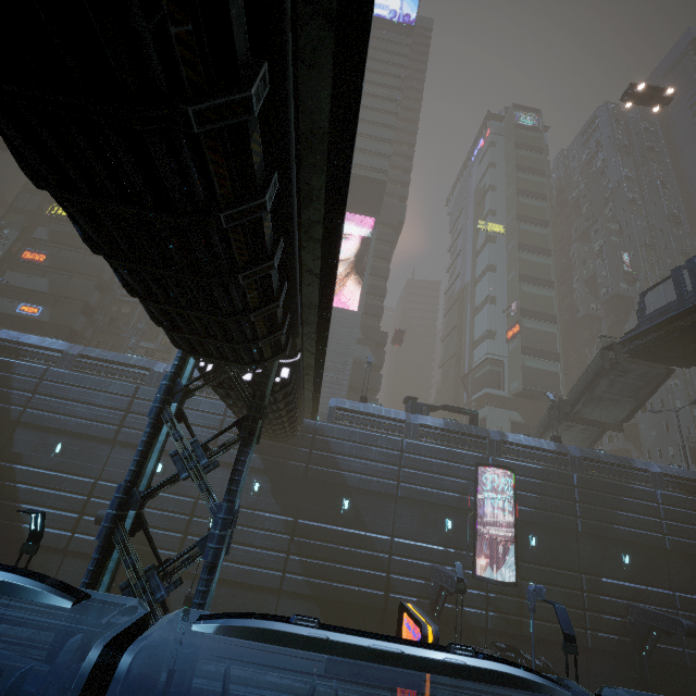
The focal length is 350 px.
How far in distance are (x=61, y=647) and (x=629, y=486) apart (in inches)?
1202

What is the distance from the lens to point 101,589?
8.62 metres

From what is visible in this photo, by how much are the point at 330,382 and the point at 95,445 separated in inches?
798

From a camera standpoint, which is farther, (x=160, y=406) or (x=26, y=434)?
(x=26, y=434)

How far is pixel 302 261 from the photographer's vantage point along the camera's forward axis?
8.12 m

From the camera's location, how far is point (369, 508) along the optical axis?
859 inches

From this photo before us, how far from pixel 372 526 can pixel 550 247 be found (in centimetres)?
5270

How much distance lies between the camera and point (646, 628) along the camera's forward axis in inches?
772

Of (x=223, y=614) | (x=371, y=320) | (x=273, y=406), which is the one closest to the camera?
(x=223, y=614)

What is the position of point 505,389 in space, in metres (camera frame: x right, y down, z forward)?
(21.38, 5.70, 47.34)

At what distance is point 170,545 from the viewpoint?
19.7 m

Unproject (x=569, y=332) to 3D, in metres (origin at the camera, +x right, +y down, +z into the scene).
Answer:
(39.65, -2.82, 62.34)

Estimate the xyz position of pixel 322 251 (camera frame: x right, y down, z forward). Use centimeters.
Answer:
(-56, -211, 762)

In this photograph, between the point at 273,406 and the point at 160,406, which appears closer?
the point at 160,406

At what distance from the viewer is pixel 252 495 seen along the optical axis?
70.2 feet

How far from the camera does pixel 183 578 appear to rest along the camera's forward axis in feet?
63.6

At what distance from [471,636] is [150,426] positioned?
21.5m

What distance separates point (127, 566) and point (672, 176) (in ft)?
302

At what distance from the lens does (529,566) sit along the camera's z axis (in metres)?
21.3

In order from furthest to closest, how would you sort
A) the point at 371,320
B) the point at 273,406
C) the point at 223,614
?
the point at 371,320 → the point at 273,406 → the point at 223,614

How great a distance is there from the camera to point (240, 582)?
19.4 m

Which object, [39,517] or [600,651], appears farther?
[600,651]

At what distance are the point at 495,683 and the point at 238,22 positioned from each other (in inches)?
372
